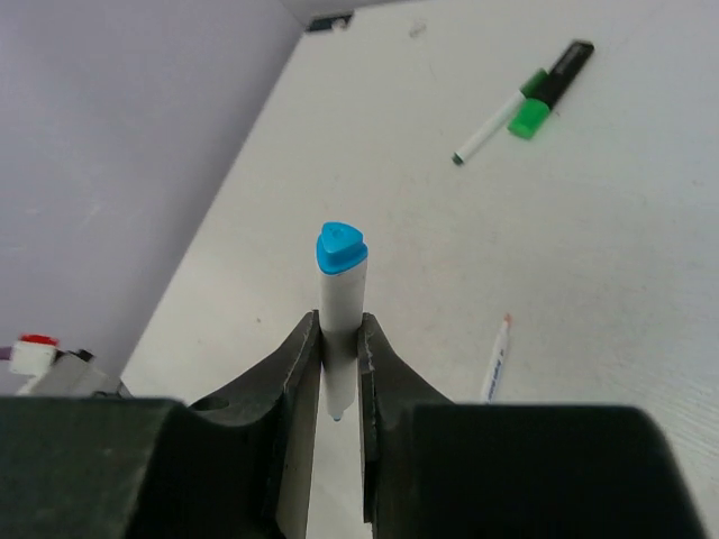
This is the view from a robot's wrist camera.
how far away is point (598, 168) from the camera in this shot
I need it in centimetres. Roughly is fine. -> About 37 cm.
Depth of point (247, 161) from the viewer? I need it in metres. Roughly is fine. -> Close to 0.72 m.
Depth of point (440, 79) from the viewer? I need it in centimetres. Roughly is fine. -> Estimated at 53 cm.
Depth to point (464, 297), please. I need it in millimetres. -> It's 407 mm away.
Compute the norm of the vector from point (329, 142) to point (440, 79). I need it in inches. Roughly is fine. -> Around 7 in.
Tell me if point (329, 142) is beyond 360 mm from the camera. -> yes
